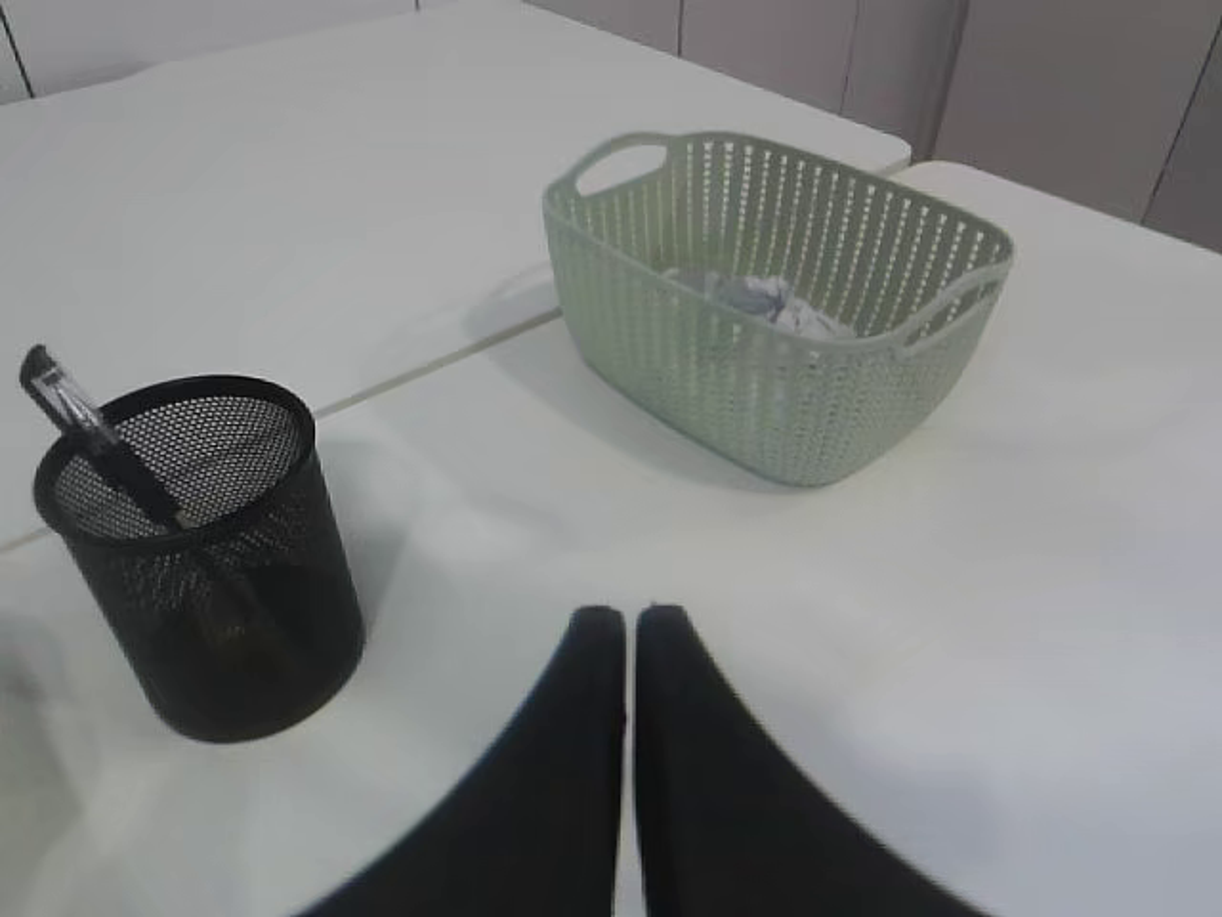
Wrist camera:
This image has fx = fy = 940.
Operator: What is the depth value of the pale green basket located at (902, 266)? (in centimetres)
Robot: 49.0
Operator: The pen holder located at (231, 612) — how long is it? (in centimetres)
Robot: 12.7
